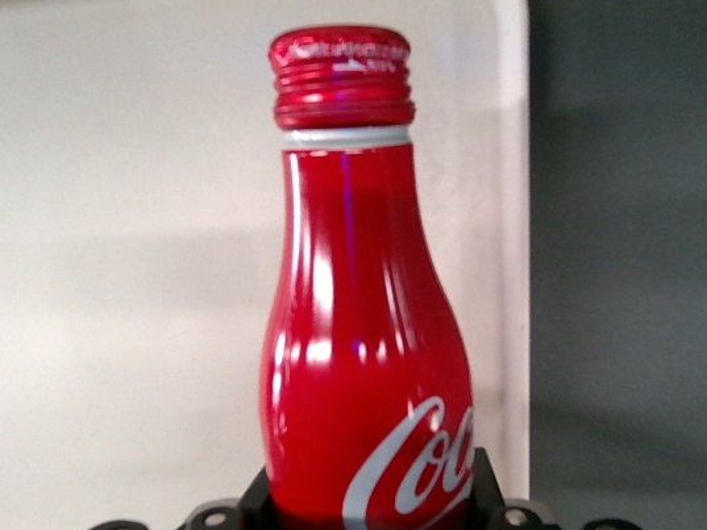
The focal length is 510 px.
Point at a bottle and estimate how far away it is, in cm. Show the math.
Location: (366, 412)
Opposite edges: (270, 318), (454, 318)
Apparent size = 454 - 270 = 184 px
Actual size ≈ 4.0 cm
Distance from the camera = focal length × actual size / apparent size = 510 × 4.0 / 184 = 11.1 cm
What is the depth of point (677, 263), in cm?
17.5
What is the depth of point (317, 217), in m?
0.101
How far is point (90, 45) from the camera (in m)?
0.200
